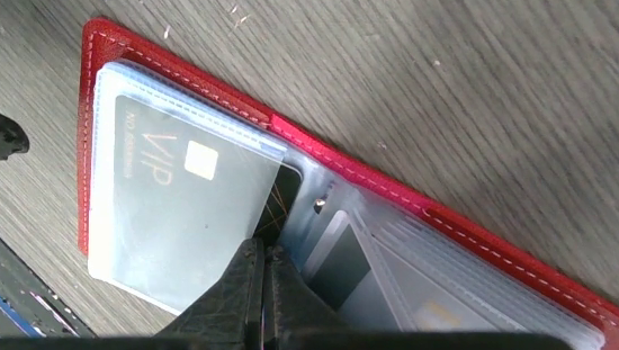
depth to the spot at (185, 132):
0.13 meters
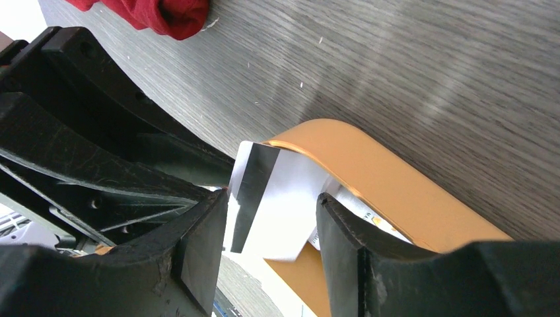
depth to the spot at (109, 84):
0.14 meters
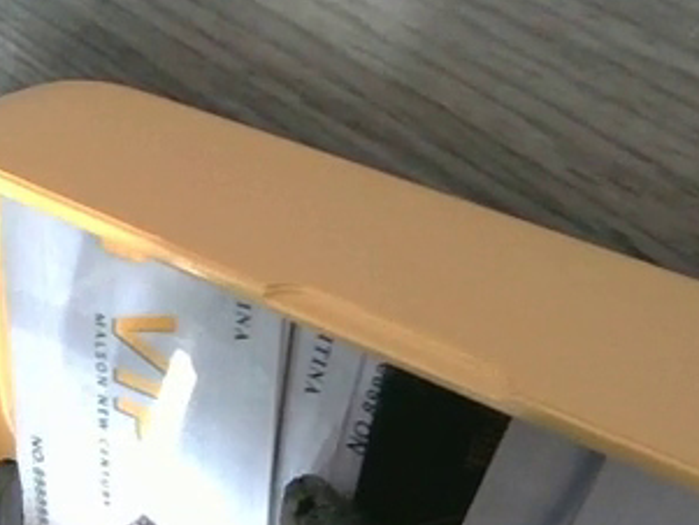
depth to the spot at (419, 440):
0.13 meters
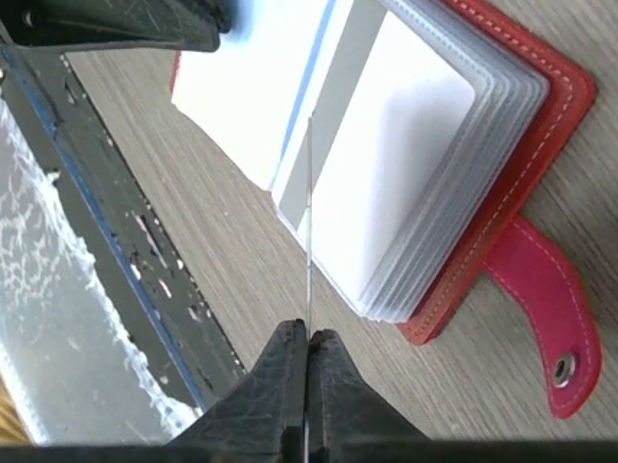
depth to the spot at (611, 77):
0.14 meters
